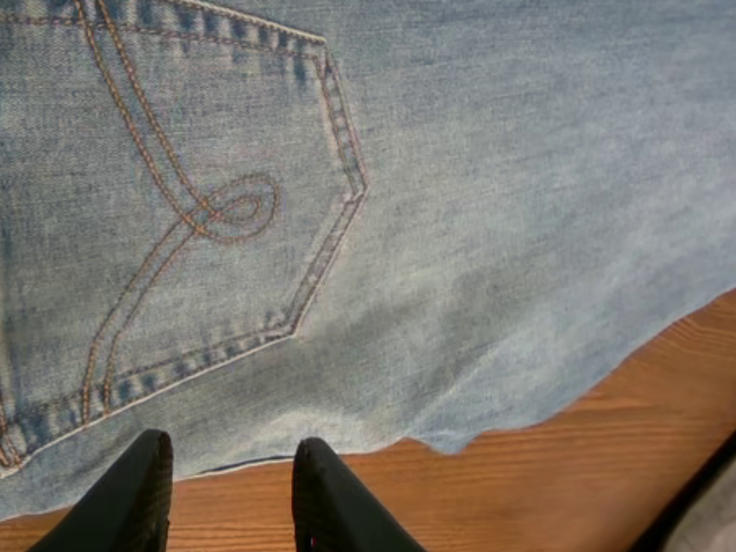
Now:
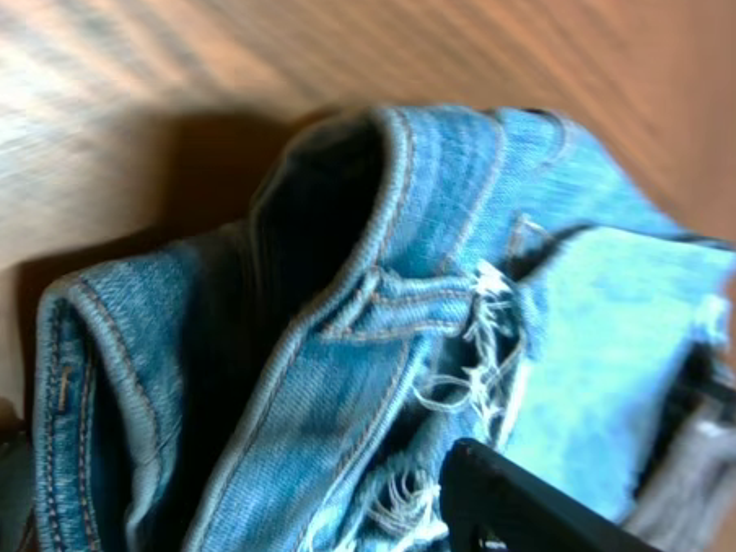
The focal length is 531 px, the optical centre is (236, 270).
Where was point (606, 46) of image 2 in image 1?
out of view
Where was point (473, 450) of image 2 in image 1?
on the gripper
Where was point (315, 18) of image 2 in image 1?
out of view
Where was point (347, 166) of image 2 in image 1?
out of view
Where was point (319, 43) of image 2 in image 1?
out of view
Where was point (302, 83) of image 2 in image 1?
out of view
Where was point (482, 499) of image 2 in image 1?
on the gripper
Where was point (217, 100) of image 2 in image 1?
out of view
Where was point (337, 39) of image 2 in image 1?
out of view
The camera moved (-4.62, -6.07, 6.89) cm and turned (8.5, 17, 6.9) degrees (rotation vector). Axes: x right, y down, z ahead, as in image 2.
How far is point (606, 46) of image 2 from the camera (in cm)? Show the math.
Match in image 1: out of view, so can't triangulate
Depth ≈ 23.7 cm
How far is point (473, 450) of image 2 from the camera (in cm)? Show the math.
Match in image 1: it moves with the camera, so can't triangulate
Depth ≈ 8.7 cm
